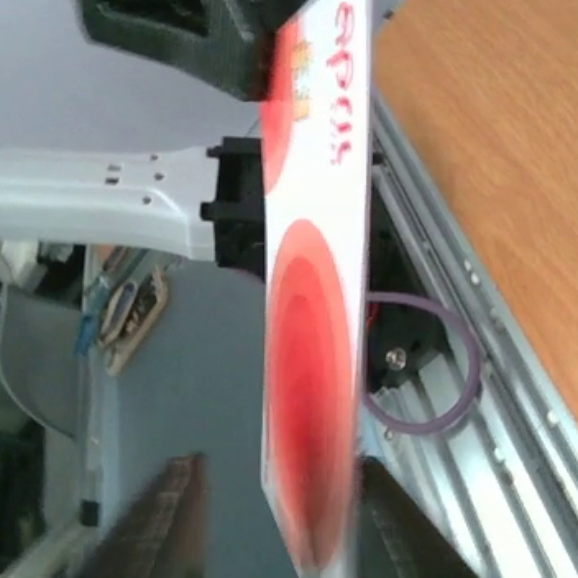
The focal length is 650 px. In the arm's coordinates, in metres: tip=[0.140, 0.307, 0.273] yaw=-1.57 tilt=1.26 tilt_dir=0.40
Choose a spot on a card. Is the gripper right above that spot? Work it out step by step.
Card: at (316, 109)
Going straight down, the gripper lands at: (305, 495)
Gap right in the image: about 0.032 m
Gap up in the image: about 0.040 m
Image right, in the arm's axes = (cos(yaw), sin(yaw)) = (cos(-1.57), sin(-1.57)) = (0.001, -1.000)
Image up, in the arm's axes = (-sin(yaw), cos(yaw)) = (1.000, 0.001)
Move = gap right * image right + gap up * image up = 0.032 * (0.001, -1.000) + 0.040 * (1.000, 0.001) = (0.040, -0.032) m
New position = tip + move = (0.140, 0.307) + (0.040, -0.032) = (0.180, 0.275) m
Length of the move = sqrt(0.040^2 + (-0.032)^2) = 0.051 m
Lined up (within 0.02 m)? 0.051 >= 0.02, so no
